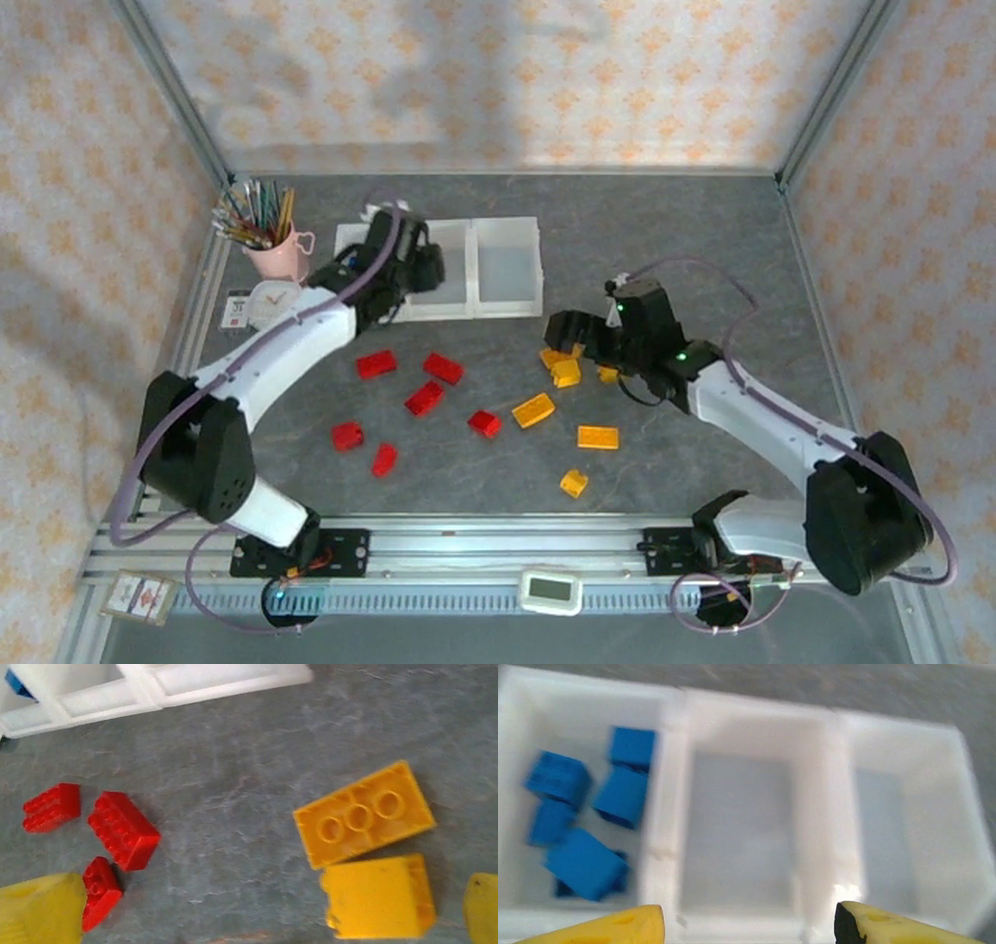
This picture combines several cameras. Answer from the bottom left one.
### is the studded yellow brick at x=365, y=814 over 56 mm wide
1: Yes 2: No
2

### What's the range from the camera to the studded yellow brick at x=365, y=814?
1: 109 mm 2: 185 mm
2

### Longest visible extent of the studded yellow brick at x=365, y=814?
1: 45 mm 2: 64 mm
2

